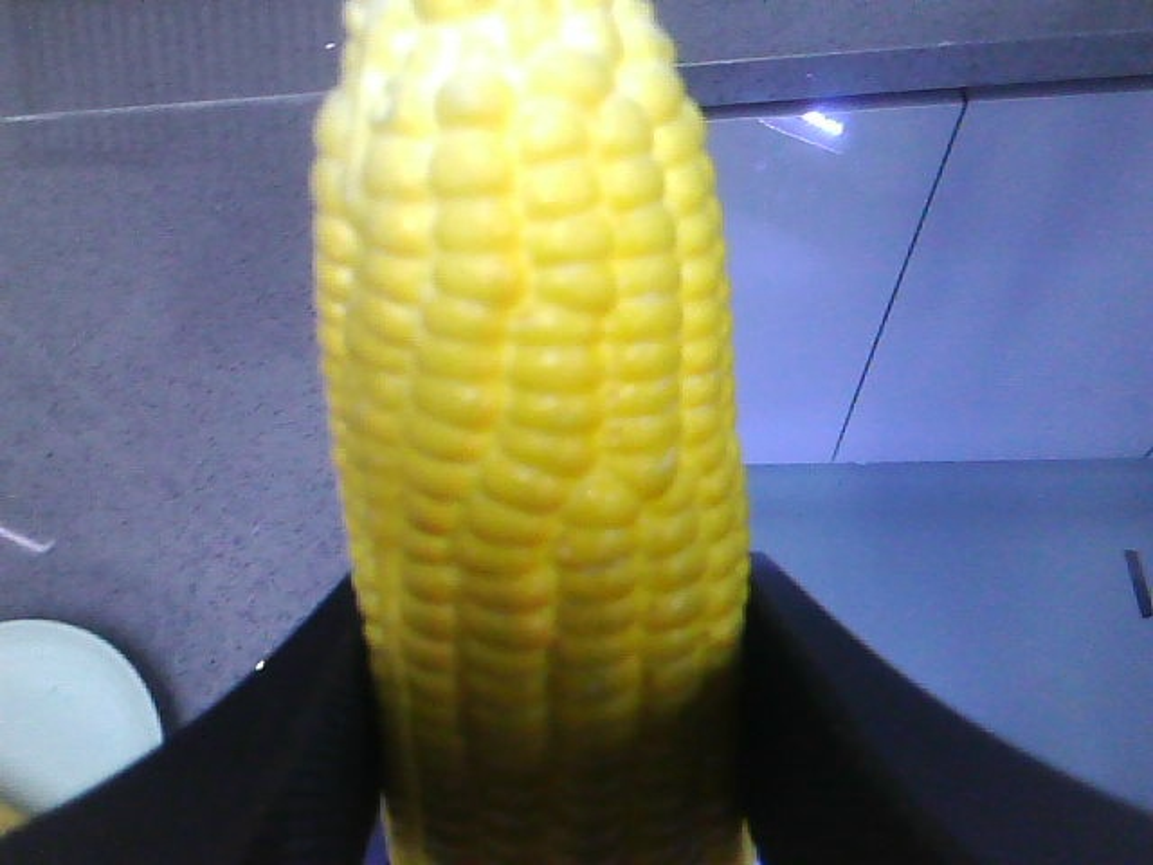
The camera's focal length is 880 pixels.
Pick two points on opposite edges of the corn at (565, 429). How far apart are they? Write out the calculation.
True size ≈ 4.3 cm
Opposite edges: (333, 449), (734, 416)
Apparent size = √((734 - 333)² + (449 - 416)²) = 402 px
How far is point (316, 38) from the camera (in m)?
0.699
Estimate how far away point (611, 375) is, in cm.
8.4
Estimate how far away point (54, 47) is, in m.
0.732
